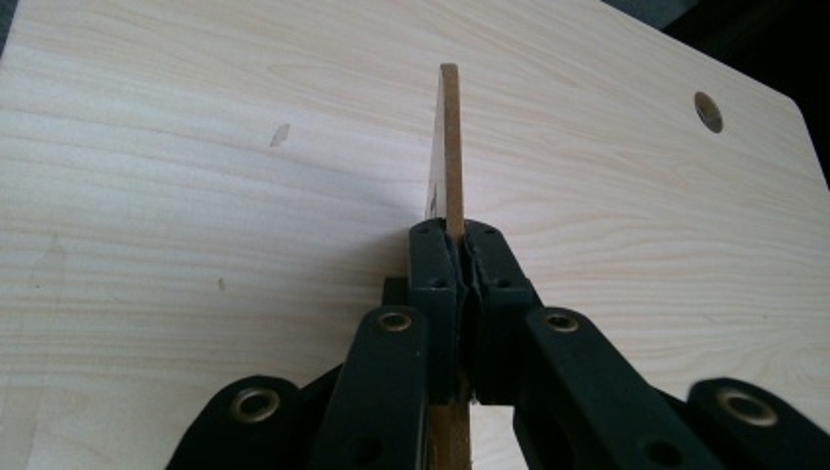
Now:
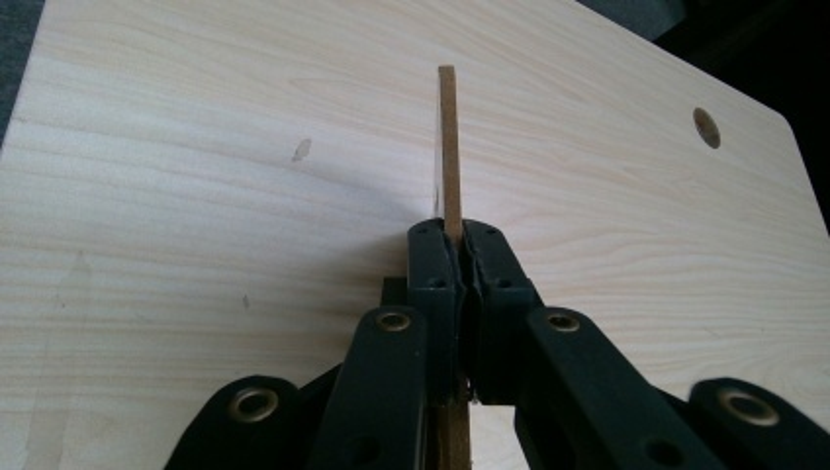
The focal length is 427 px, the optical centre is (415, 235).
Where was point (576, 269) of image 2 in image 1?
[565, 254]
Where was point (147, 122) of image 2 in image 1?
[123, 108]
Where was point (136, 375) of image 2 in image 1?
[109, 354]
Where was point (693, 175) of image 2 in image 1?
[693, 160]
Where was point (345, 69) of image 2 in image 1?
[325, 55]
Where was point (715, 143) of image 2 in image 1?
[717, 128]
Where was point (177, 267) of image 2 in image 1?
[152, 250]
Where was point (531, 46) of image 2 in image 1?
[521, 30]
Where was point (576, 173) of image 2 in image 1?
[567, 158]
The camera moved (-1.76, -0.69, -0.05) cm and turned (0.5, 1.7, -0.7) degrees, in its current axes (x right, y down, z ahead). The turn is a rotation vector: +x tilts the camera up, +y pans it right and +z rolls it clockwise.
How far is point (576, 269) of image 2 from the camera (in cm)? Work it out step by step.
Match in image 1: (565, 254)
Lens distortion: small
Without the rotation = (565, 254) rotated by (-0.5, -1.7, 0.7) degrees = (551, 259)
Parallax in x = 551 - 576 = -25 px
Pixels from centre = 551 - 415 = 136 px
Depth = (focal length * move right - pixels from centre * move ahead) / parallax = (427 * (-1.76) - 136 * (-0.05)) / (-25) = (-751.52 - (-6.8)) / (-25) = -744.72 / (-25) = 29.8 cm
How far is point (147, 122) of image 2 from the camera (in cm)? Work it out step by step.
Match in image 1: (123, 108)
Lens distortion: small
Without the rotation = (123, 108) rotated by (-0.5, -1.7, 0.7) degrees = (106, 106)
Parallax in x = 106 - 147 = -41 px
Pixels from centre = 106 - 415 = -309 px
Depth = (focal length * move right - pixels from centre * move ahead) / parallax = (427 * (-1.76) - (-309) * (-0.05)) / (-41) = (-751.52 - 15.45) / (-41) = -766.97 / (-41) = 18.7 cm
